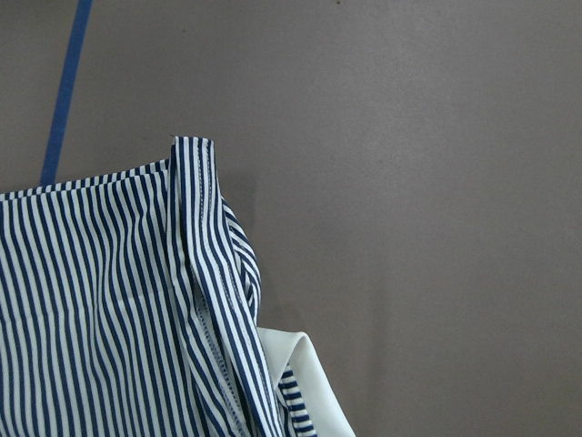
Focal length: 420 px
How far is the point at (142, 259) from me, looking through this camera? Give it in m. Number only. 0.259
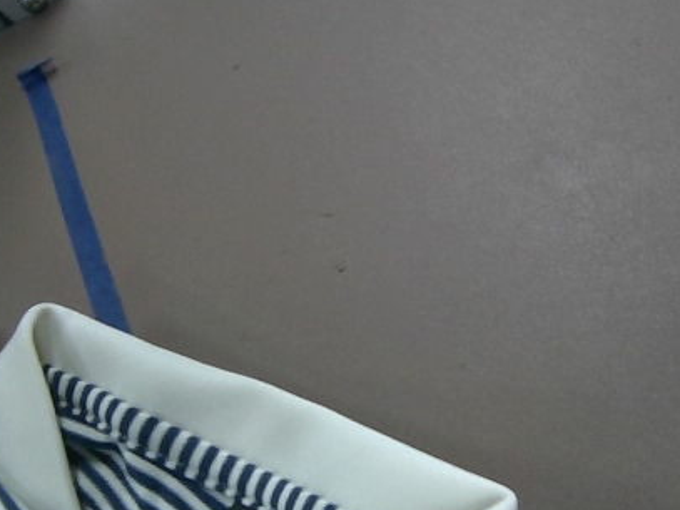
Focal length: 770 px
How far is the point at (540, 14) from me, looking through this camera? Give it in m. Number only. 0.262
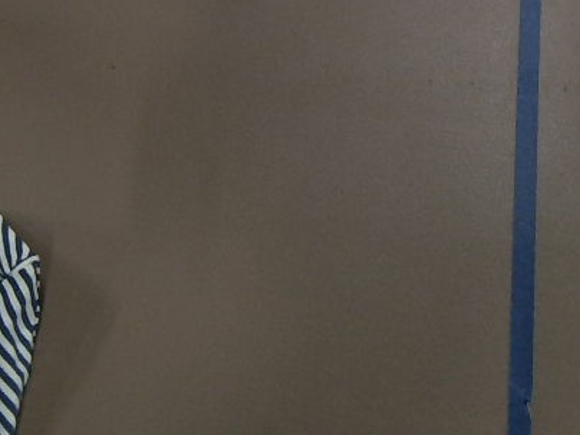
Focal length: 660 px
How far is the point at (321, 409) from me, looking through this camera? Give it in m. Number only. 0.298
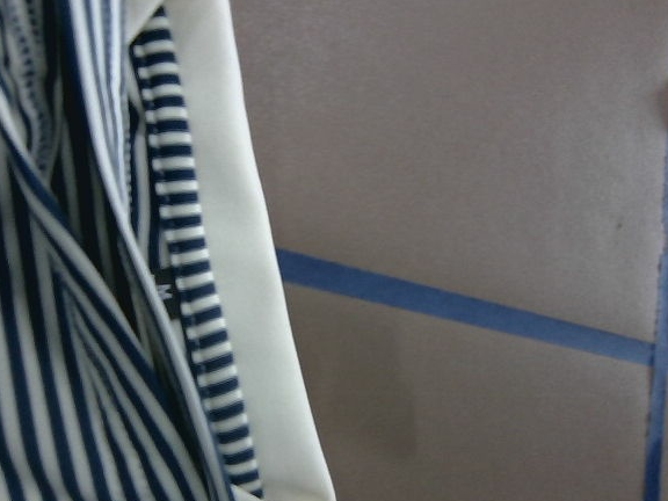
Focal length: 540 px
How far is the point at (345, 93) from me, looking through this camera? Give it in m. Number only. 0.187
